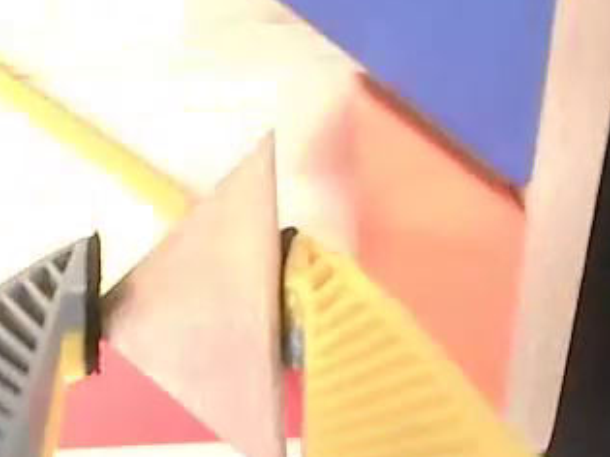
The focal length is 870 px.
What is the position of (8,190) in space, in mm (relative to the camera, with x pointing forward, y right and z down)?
(150, -52, -6)

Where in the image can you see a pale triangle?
(215, 306)

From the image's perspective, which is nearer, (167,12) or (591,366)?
(167,12)

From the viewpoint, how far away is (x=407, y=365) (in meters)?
0.108

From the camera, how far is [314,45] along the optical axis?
139 millimetres

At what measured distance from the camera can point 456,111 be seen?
0.484ft

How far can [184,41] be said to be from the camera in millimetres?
137

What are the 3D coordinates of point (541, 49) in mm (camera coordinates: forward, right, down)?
(142, 37, -28)

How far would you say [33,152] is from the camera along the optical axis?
0.146 metres

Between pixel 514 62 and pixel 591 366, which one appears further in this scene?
pixel 591 366

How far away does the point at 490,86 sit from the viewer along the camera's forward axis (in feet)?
0.475

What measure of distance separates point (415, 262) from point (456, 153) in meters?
0.024

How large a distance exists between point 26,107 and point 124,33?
0.86 inches

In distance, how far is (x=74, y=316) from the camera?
4.46 inches

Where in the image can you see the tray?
(595, 66)

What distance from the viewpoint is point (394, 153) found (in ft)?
0.500

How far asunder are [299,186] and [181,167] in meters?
0.021

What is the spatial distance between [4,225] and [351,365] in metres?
0.078

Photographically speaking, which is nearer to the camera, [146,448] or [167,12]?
[167,12]
